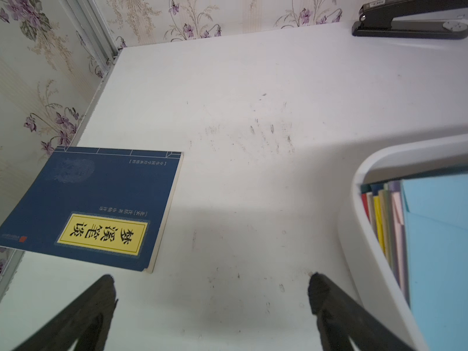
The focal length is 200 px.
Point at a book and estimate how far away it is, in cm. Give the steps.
Pixel: (90, 206)
Opposite edges: (75, 259), (95, 147)
Size in pixels = sqrt((95 - 75)^2 + (259 - 147)^2) = 114 px
True size: about 13.6 cm
Depth = focal length * true size / size in pixels = 200 * 13.6 / 114 = 23.9 cm
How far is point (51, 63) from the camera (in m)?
0.34
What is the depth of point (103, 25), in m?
0.40
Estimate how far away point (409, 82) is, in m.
0.26
